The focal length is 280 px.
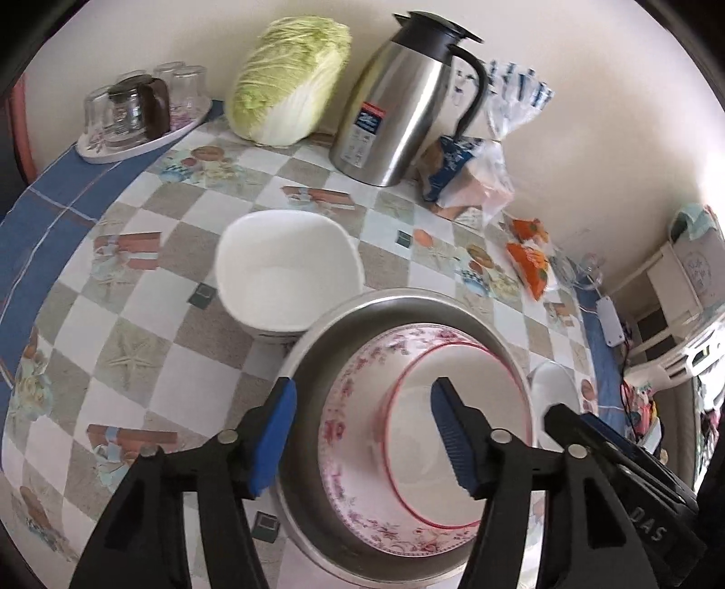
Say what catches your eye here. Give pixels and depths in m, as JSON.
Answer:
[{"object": "steel pan", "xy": [317, 344], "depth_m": 0.175}, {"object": "red-rimmed white bowl", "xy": [476, 385], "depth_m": 0.174}, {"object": "white square bowl", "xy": [285, 272], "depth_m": 0.261}, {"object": "round white bowl", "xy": [553, 385], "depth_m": 0.275}, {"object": "pink floral plate", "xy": [353, 407], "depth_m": 0.185}]

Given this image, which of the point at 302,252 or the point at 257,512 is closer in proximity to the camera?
the point at 257,512

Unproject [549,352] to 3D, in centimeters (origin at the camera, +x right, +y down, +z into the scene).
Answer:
(29.2, 6.3, 35.6)

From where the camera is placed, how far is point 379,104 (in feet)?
0.931

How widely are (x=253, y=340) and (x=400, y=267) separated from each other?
0.607 ft

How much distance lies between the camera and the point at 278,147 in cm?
35.9

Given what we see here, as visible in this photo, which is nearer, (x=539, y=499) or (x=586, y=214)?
(x=539, y=499)

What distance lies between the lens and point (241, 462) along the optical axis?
6.5 cm

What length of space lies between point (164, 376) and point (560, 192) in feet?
2.342

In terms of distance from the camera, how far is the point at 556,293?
1.461 feet

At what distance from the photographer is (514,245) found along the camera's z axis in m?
0.402

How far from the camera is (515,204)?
0.502m

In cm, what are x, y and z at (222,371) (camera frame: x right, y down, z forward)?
(-11.3, 4.9, 20.2)

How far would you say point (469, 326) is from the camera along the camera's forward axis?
9.05 inches

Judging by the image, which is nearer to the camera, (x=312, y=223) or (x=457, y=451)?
(x=457, y=451)

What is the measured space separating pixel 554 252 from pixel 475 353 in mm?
494

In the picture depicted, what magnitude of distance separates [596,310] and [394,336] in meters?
0.613

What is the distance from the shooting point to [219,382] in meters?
0.197
